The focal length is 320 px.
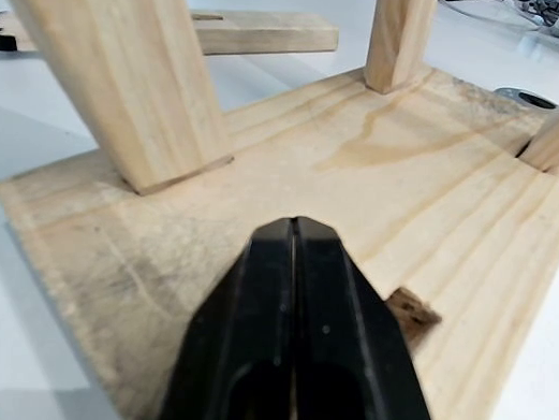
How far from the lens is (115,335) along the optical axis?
81 mm

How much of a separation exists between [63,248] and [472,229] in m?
0.141

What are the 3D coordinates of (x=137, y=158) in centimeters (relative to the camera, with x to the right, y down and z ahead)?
(-4.5, -1.6, 10.5)

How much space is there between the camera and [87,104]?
0.093m

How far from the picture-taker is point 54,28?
0.081 metres

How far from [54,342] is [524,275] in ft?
0.496

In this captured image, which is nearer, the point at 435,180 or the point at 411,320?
the point at 411,320

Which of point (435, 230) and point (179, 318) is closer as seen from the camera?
point (179, 318)

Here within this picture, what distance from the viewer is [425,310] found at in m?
0.098

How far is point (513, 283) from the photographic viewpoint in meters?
0.110

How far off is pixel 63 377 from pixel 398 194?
0.127 m

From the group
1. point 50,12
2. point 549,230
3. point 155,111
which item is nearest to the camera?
point 50,12

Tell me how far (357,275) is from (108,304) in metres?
0.064

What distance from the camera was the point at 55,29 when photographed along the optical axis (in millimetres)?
81

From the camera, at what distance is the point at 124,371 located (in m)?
0.076

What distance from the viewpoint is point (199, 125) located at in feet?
0.378

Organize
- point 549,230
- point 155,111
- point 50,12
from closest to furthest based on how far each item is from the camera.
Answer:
point 50,12
point 155,111
point 549,230

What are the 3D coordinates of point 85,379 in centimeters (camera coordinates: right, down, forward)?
(-5.1, 4.5, 8.6)

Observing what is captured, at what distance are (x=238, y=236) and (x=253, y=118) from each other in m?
0.079

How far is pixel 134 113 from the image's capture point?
0.099 meters

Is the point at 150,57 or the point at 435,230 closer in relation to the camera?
the point at 150,57

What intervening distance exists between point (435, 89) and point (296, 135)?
0.391 ft

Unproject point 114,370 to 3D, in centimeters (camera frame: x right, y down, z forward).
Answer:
(-3.8, 3.7, 7.6)
